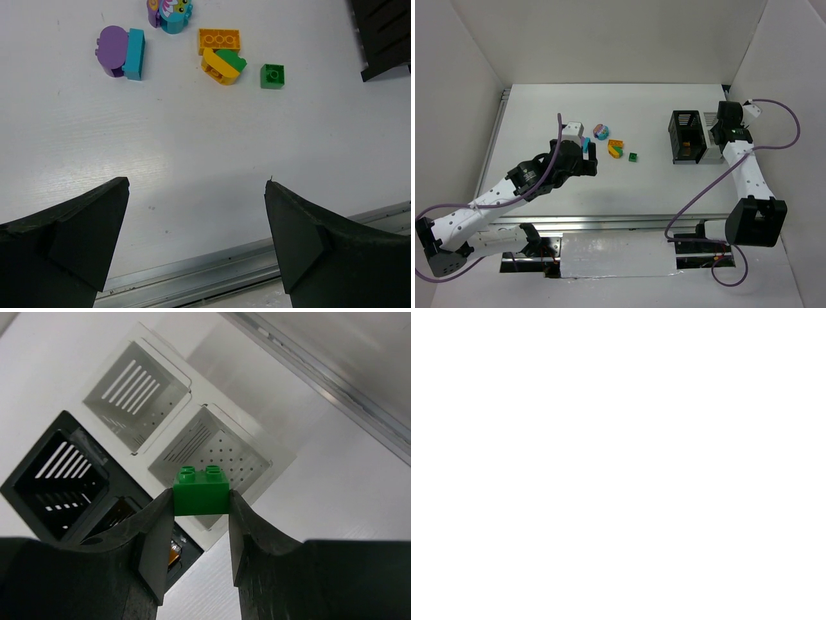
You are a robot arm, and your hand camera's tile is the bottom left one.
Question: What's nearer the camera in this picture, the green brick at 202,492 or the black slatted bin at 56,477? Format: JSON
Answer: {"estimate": "green brick"}

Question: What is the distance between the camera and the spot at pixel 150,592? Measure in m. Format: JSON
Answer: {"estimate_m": 0.090}

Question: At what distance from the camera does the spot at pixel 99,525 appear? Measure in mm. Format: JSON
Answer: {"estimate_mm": 232}

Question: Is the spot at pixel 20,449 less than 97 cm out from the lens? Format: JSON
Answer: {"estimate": true}

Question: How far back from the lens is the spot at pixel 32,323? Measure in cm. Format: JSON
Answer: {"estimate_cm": 41.4}

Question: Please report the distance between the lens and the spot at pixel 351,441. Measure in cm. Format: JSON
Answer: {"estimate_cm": 31.0}

